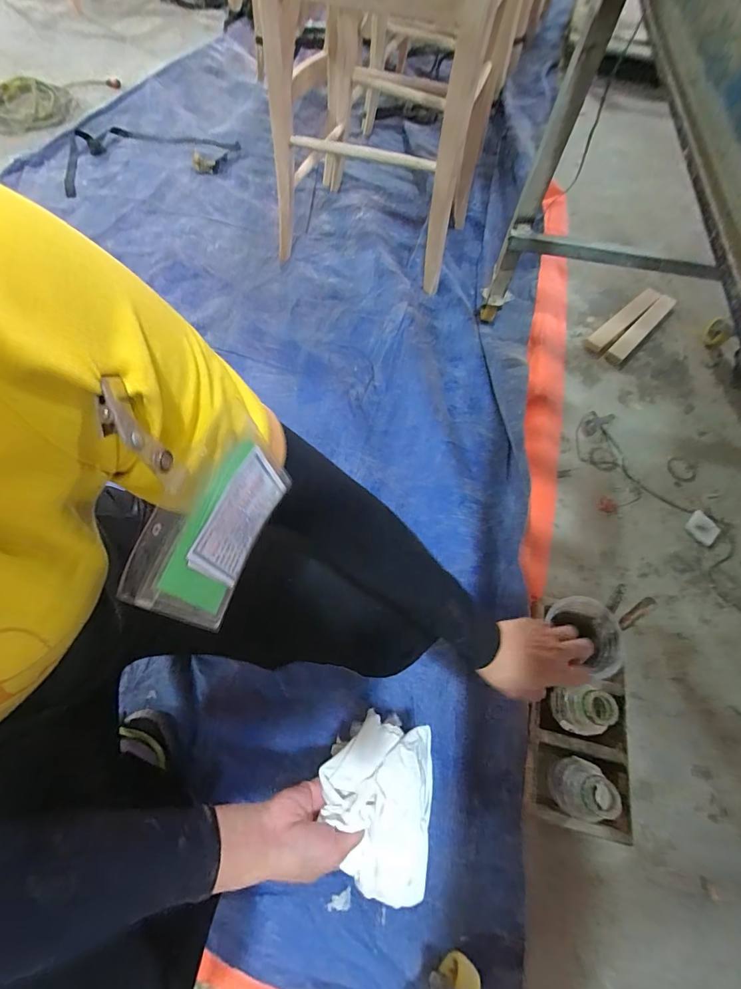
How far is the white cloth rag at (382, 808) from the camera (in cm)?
41.8
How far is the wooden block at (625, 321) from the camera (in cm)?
114.9
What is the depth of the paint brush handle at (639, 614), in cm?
62.5
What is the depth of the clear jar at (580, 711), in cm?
54.1
